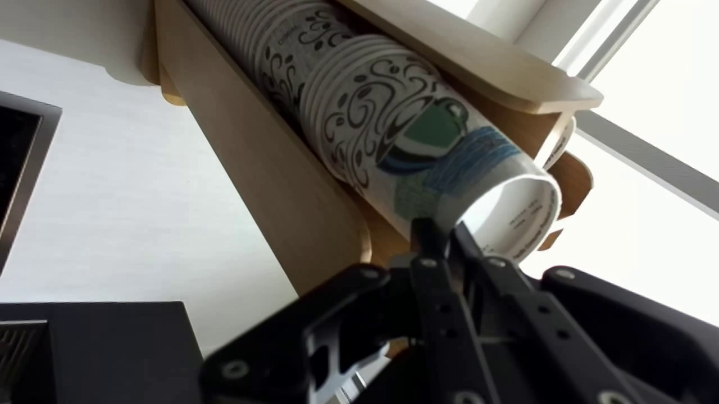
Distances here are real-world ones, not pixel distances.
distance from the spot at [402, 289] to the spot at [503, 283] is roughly 2.9 centimetres
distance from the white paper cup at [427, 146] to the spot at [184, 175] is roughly 55.8 centimetres
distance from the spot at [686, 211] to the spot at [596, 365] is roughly 91.6 centimetres
